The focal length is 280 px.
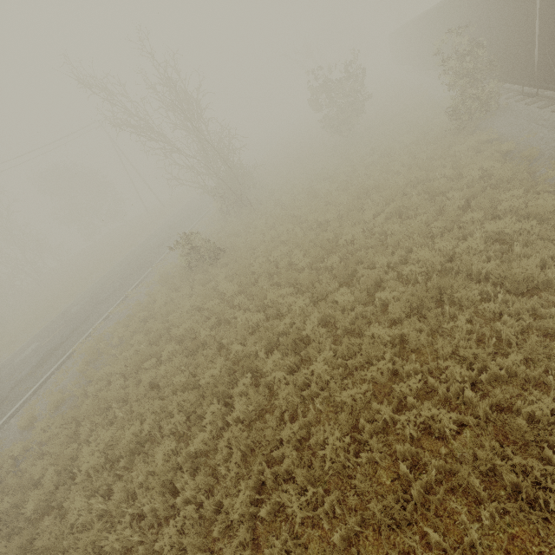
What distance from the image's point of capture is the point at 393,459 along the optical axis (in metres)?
4.60

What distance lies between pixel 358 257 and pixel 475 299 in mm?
3505

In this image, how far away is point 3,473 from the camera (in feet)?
26.3

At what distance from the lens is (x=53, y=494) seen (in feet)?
22.3

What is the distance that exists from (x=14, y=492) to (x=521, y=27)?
70.2ft

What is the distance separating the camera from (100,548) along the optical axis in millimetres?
5398

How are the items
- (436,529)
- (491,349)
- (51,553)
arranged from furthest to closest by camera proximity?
(51,553) > (491,349) > (436,529)

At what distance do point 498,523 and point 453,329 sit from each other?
9.92ft

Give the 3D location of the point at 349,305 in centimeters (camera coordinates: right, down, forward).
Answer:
(195, 76, 749)

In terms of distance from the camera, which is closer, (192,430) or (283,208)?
(192,430)

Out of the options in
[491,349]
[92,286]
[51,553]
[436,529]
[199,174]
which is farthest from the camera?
[92,286]

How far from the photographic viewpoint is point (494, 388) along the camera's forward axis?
4.80 m

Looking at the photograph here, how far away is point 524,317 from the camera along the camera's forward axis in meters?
5.28

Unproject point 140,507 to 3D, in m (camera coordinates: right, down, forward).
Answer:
(-2.90, 4.86, 5.86)

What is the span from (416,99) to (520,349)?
25.1 meters

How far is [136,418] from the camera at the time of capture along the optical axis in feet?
25.4

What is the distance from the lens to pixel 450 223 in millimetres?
8336

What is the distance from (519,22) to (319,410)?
1480 centimetres

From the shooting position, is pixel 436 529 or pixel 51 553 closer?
pixel 436 529

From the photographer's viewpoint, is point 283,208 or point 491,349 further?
point 283,208

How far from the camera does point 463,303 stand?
623 cm
